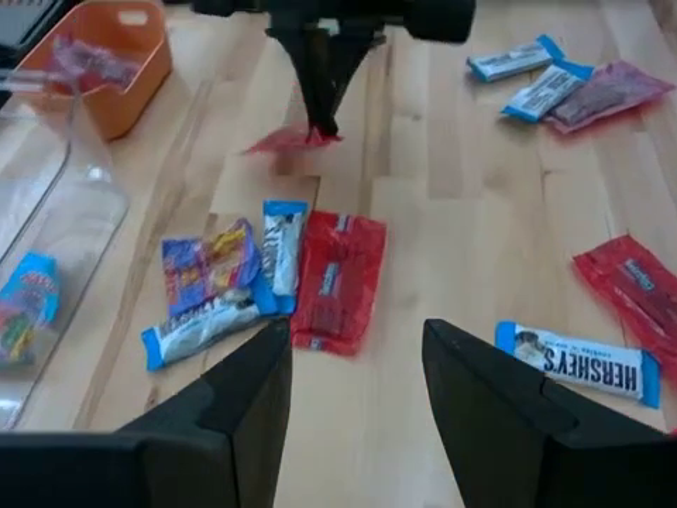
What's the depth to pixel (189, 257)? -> Approx. 33.4 cm.
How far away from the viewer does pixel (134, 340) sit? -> Approx. 31.2 cm.
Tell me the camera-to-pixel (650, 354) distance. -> Approx. 28.1 cm.
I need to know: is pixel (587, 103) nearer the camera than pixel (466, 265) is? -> No.
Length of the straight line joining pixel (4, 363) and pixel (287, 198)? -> Approx. 23.4 cm.
